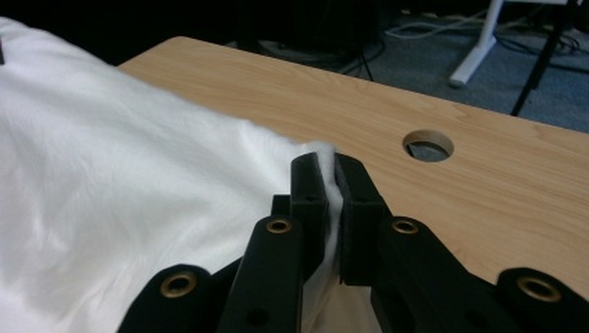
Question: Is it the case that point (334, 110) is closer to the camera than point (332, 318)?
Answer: Nope

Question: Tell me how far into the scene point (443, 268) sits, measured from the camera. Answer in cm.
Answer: Approximately 5.8 cm

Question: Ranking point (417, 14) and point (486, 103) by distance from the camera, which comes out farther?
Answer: Point (417, 14)

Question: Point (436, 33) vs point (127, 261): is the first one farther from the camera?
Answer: Yep

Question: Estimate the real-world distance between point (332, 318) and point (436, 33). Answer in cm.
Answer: Approximately 202.9 cm

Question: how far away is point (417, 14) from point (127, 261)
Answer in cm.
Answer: Approximately 220.1 cm

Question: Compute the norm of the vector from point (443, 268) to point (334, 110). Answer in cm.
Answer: Approximately 33.4 cm

